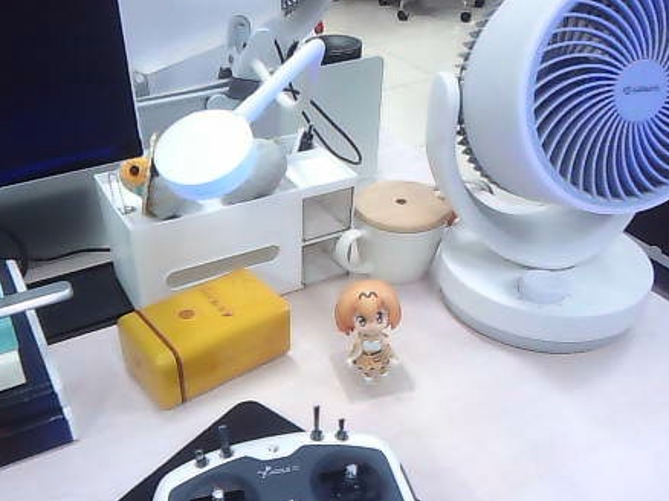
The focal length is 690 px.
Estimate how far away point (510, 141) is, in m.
0.55
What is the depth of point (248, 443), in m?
0.49
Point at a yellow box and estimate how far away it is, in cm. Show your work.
Location: (211, 333)
Opposite edges: (130, 369), (283, 299)
Size in the image = √((283 − 130)² + (369 − 299)²) = 168 px
Actual size ≈ 15.0 cm
Distance from the camera = focal length × actual size / size in the image = 690 × 15.0 / 168 = 61.6 cm
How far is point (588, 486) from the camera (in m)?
0.54
